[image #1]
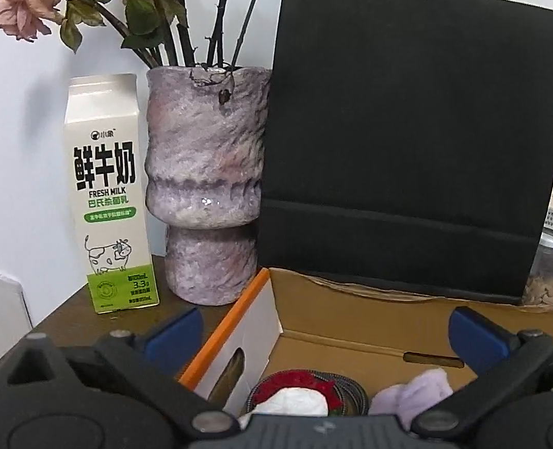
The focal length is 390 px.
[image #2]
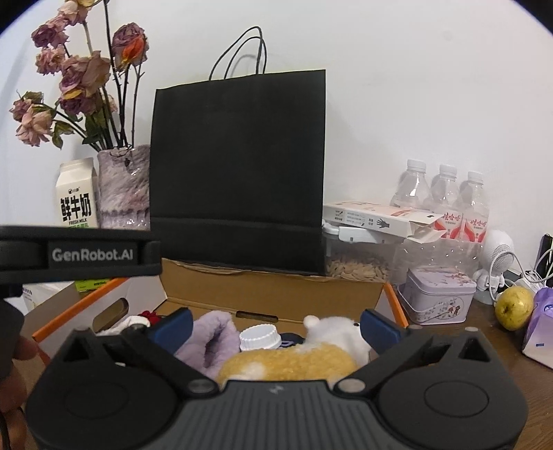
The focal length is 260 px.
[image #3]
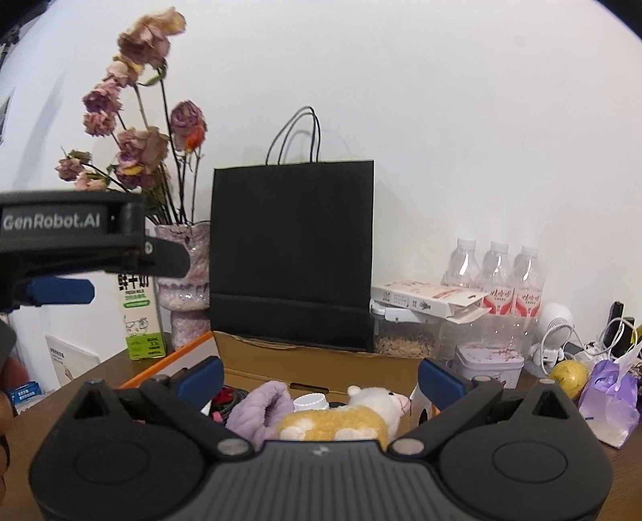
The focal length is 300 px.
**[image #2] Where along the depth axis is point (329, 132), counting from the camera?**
388 millimeters.

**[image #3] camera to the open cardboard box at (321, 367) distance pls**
413 millimeters.

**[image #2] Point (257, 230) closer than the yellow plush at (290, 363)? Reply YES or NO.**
NO.

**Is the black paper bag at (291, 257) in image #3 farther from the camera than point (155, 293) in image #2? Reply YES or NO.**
YES.

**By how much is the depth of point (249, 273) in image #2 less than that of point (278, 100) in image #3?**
154 millimeters.

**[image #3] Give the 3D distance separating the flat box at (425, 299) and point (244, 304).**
268 millimeters.

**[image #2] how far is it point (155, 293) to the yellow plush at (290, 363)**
270 millimeters.

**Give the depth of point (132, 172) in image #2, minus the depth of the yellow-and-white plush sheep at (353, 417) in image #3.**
110 millimeters.

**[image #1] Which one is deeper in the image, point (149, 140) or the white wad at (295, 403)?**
Point (149, 140).

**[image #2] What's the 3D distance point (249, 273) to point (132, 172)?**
240 millimeters.

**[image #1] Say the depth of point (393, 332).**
324 millimeters.

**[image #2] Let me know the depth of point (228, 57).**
364 millimeters.

